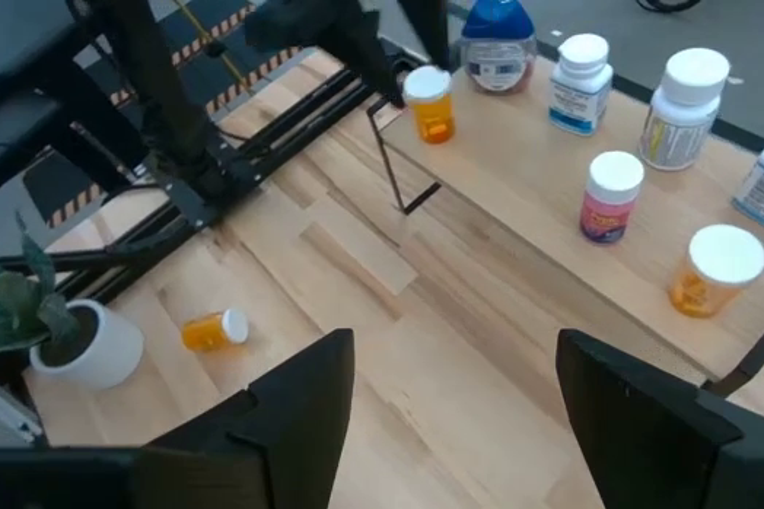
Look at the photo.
<question>If someone pokes the right side of the blue-lidded bottle at (499, 41) from the camera's perspective, does it slide farther or closer with respect to the white cap at (697, 72)?</question>
<answer>Farther</answer>
<question>To make the white cap at (697, 72) bump the blue-lidded bottle at (499, 41) by a sideways shove, should the shove go leftward or rightward, as the camera sees it?</question>
<answer>Leftward</answer>
